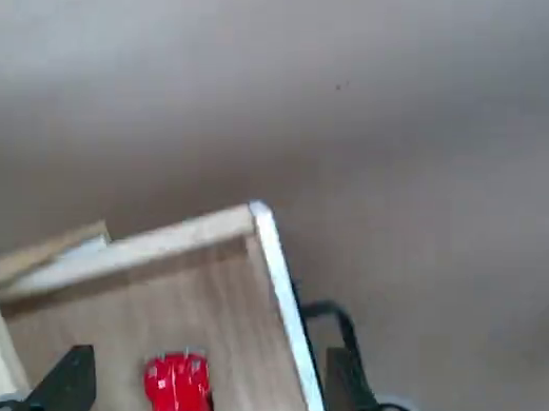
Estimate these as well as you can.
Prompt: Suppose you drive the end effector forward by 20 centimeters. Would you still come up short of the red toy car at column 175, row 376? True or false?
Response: False

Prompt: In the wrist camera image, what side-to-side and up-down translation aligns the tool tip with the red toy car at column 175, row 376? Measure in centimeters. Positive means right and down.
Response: [-3.6, 7.6]

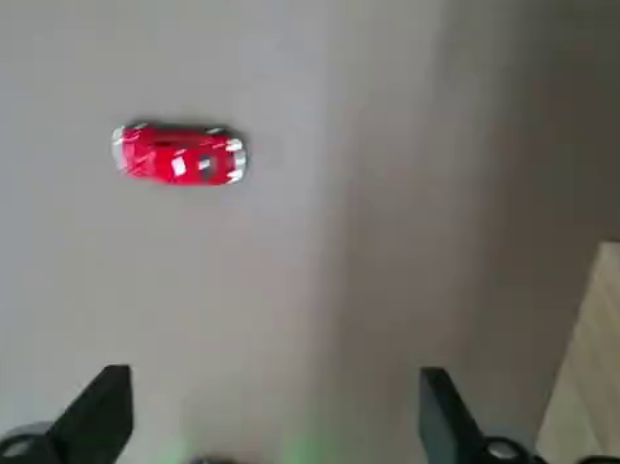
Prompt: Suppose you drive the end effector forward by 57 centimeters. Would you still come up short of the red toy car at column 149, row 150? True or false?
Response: False

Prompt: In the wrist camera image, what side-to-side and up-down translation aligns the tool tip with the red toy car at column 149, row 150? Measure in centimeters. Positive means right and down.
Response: [-12.9, -6.9]

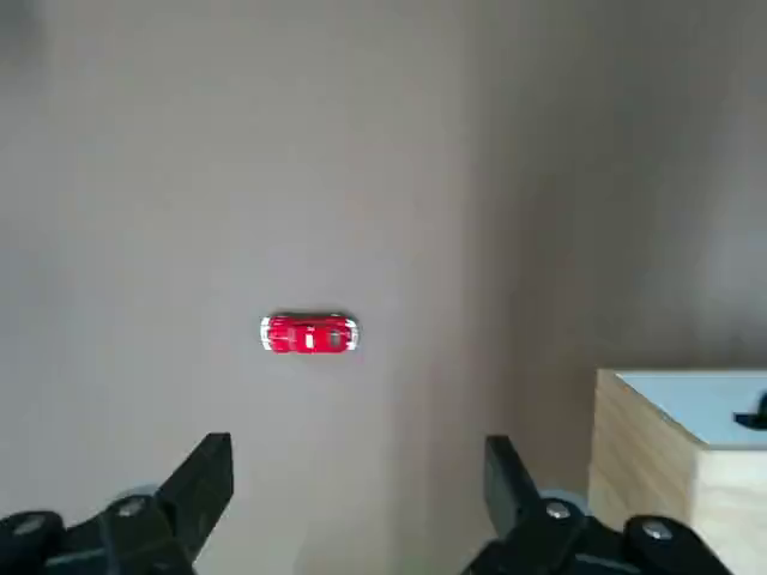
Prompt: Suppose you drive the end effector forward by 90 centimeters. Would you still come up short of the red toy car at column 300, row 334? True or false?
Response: False

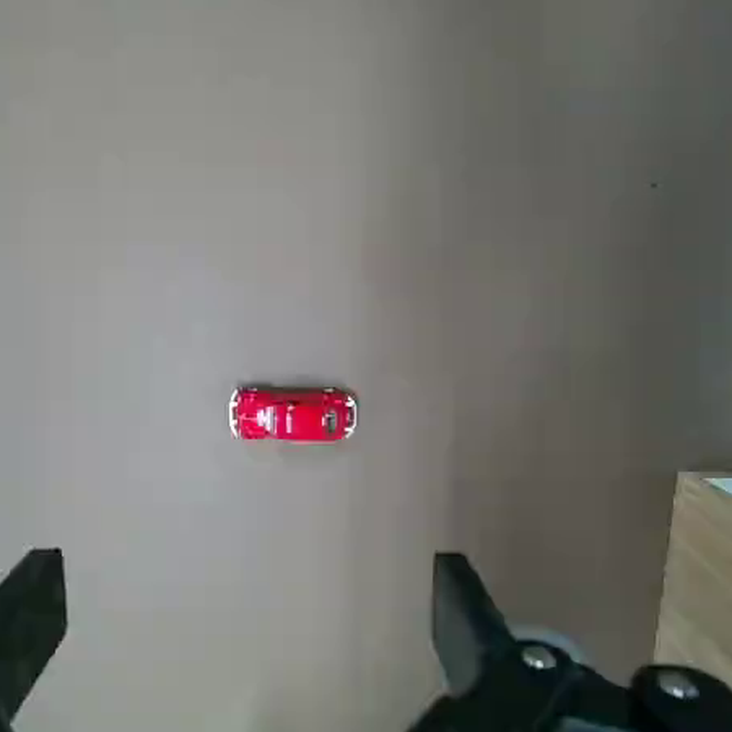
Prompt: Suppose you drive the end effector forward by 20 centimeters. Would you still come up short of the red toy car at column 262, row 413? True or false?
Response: True

